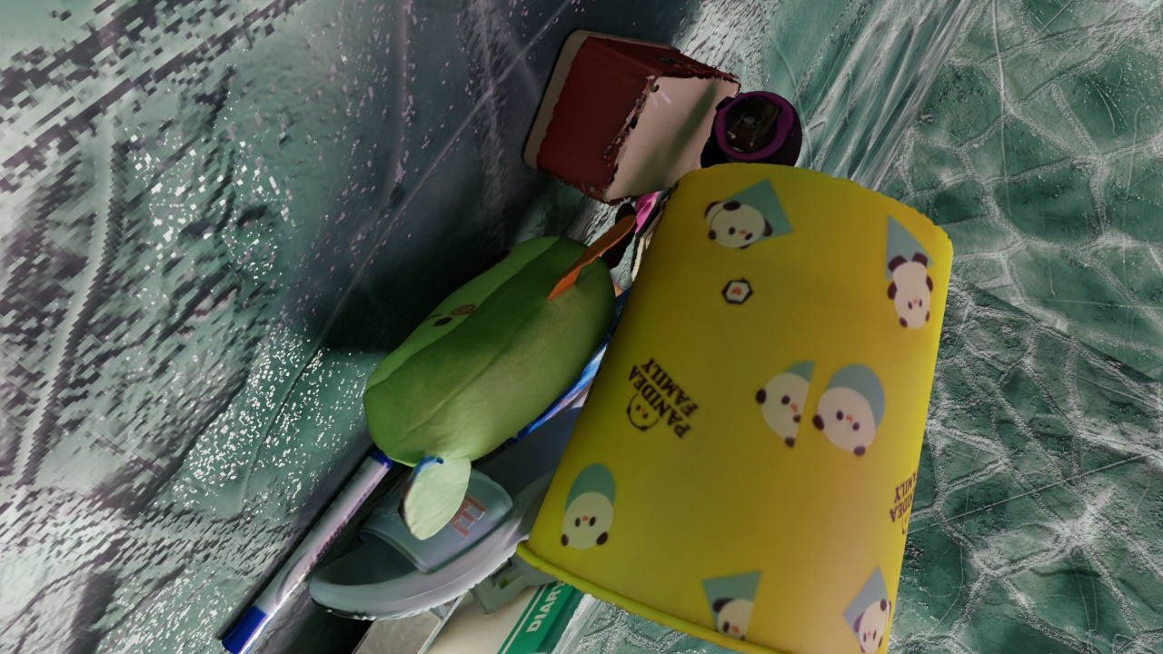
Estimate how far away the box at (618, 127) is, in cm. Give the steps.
Opposite edges: (547, 83), (700, 154)
Physical span: about 10.8 cm
Span in pixels = sqrt((700 - 547)^2 + (154 - 83)^2) = 169 px
Focal length: about 830 px
Depth = focal length * physical span / span in pixels = 830 * 10.8 / 169 = 53.0 cm
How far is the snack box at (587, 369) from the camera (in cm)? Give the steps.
Opposite edges: (630, 287), (520, 439)
Physical span: about 14.9 cm
Span in pixels = sqrt((630 - 520)^2 + (439 - 287)^2) = 188 px
Depth = focal length * physical span / span in pixels = 830 * 14.9 / 188 = 65.8 cm
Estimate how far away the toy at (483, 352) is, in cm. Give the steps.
Opposite edges: (631, 206), (398, 463)
Physical span: about 20.3 cm
Span in pixels = sqrt((631 - 398)^2 + (463 - 206)^2) = 347 px
Depth = focal length * physical span / span in pixels = 830 * 20.3 / 347 = 48.6 cm
